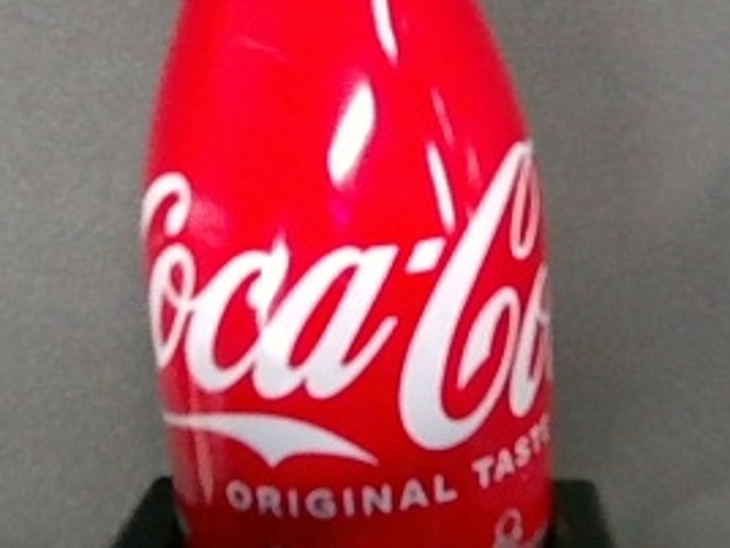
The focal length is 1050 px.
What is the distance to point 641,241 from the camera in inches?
6.48

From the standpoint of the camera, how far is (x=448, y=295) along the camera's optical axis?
0.379 feet

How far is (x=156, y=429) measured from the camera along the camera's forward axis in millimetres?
172

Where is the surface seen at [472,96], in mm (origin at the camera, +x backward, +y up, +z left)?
(-117, 20, -12)

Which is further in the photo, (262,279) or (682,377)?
(682,377)

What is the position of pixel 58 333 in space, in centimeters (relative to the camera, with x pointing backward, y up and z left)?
(-16.9, -0.9, 4.8)

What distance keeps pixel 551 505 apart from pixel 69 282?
81mm

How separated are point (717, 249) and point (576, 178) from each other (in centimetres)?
2.6

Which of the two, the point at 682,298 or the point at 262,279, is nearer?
the point at 262,279

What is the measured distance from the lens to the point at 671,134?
0.161 meters

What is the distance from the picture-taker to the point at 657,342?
0.553ft

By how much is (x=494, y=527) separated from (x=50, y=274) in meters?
0.081

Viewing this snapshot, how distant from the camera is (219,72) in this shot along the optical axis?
0.381 feet

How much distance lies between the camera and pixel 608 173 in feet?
0.532

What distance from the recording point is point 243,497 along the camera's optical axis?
0.123m

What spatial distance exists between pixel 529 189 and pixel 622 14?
0.154 ft

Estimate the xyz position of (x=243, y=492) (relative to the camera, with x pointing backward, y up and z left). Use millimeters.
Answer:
(-123, -24, 14)

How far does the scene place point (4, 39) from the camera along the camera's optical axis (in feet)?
0.518

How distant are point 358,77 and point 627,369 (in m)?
0.080

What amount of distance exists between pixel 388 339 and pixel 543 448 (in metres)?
0.031
